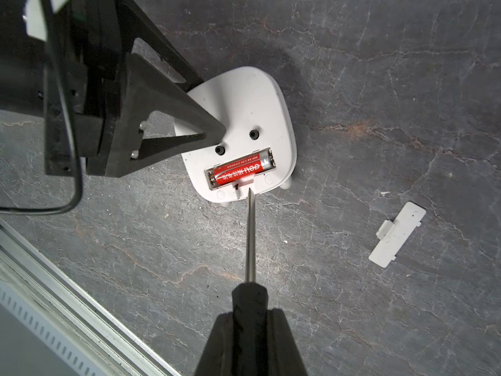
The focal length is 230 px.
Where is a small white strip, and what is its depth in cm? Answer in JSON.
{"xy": [394, 233], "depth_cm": 19.9}
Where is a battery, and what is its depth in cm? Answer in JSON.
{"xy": [257, 162], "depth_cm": 18.5}
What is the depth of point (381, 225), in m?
0.20
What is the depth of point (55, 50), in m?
0.09
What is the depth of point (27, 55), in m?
0.10
